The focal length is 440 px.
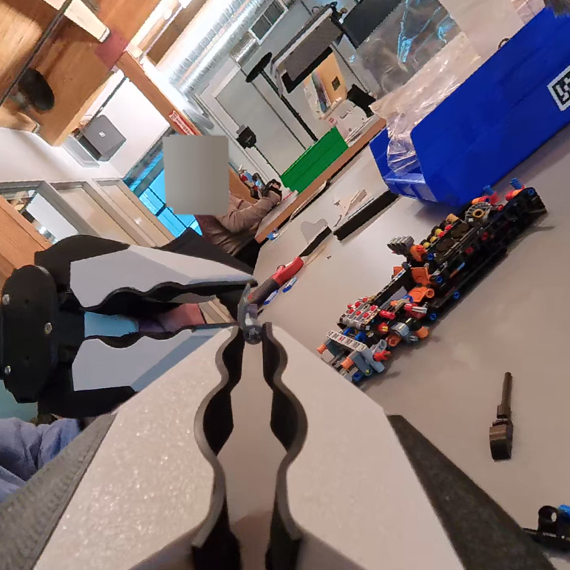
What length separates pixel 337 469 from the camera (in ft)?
0.250

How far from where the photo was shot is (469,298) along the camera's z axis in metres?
0.351

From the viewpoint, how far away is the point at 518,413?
224 mm

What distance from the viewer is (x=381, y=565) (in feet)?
0.194

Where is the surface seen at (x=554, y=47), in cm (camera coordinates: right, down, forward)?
(24.2, -20.2, 47.5)

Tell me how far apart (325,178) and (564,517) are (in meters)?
1.833

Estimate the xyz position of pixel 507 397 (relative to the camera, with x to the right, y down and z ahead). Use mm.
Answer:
(116, 63, 233)

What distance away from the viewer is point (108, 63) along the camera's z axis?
16.677 feet

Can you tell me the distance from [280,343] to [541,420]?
0.162m

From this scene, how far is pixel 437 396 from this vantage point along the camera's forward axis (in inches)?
10.96

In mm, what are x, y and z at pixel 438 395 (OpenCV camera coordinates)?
(97, 75, 280)

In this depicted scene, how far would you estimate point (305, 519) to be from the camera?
0.215 ft

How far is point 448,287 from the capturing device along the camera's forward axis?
0.368 meters

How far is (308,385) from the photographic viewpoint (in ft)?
0.332
